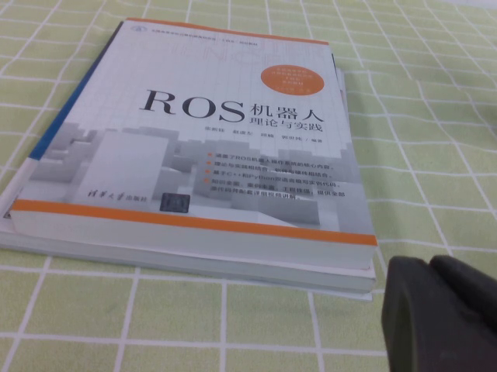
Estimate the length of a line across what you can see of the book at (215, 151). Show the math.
Actual size ≈ 21.3 cm
Edges: (47, 129), (359, 171)
Size in pixels = √((359 - 47)² + (171 - 129)²) = 315 px
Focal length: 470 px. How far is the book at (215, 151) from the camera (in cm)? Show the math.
Distance from the camera = focal length × actual size / size in pixels = 470 × 21.3 / 315 = 31.8 cm
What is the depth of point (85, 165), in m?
0.292
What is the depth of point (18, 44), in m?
0.479
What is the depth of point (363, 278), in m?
0.261
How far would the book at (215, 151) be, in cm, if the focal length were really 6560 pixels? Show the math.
Distance from the camera = focal length × actual size / size in pixels = 6560 × 21.3 / 315 = 443.6 cm
